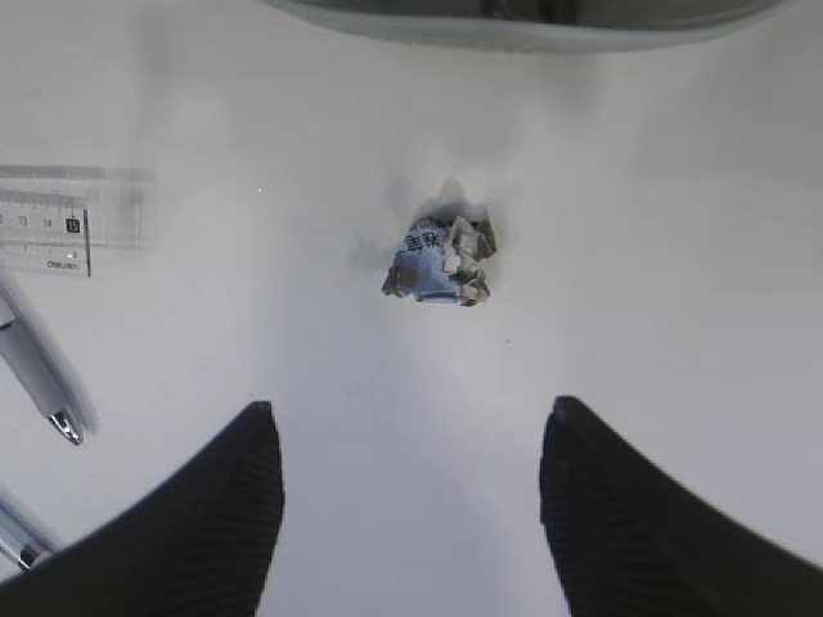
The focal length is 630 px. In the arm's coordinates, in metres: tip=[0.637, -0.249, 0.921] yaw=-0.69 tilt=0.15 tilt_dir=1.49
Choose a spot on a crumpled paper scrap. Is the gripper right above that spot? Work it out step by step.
Crumpled paper scrap: at (440, 257)
Spot straight below the gripper: (428, 260)
Gap right in the picture ≈ 0.004 m
Gap up in the picture ≈ 0.001 m
Picture right, in the arm's axes = (cos(yaw), sin(yaw)) = (cos(-0.69), sin(-0.69)) = (0.771, -0.637)
Picture up, in the arm's axes = (-sin(yaw), cos(yaw)) = (0.637, 0.771)
Move = gap right × picture right + gap up × picture up = 0.004 × (0.771, -0.637) + 0.001 × (0.637, 0.771) = (0.004, -0.002) m
Goal = tip + move = (0.637, -0.249) + (0.004, -0.002) = (0.641, -0.251) m
Length of the move = √(0.004² + (-0.002)²) = 0.004 m
Lined up (within 0.02 m)? 0.004 < 0.02, so yes
